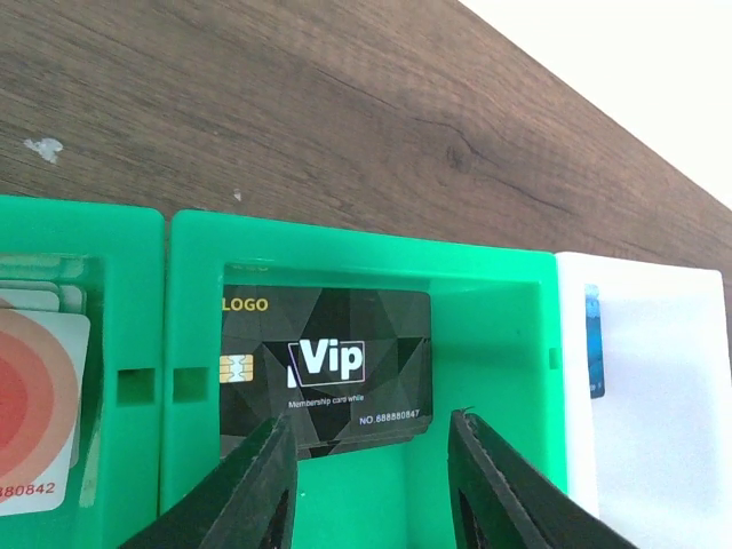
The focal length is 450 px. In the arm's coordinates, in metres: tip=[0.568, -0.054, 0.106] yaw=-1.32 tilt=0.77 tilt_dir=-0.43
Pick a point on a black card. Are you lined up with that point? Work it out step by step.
Black card: at (336, 357)
Going straight down, the gripper lands at: (275, 406)
Offset right in the image ~ 0.023 m
Offset up in the image ~ 0.016 m
Image right, in the arm's axes = (cos(yaw), sin(yaw)) = (cos(-1.32), sin(-1.32)) = (0.248, -0.969)
Image up, in the arm's axes = (-sin(yaw), cos(yaw)) = (0.969, 0.248)
Move = offset right * image right + offset up * image up = 0.023 * (0.248, -0.969) + 0.016 * (0.969, 0.248) = (0.021, -0.018) m
Target = tip + move = (0.568, -0.054) + (0.021, -0.018) = (0.589, -0.072) m
Distance to move = sqrt(0.021**2 + (-0.018)**2) = 0.028 m
Lined up (within 0.02 m)? 0.028 >= 0.02, so no
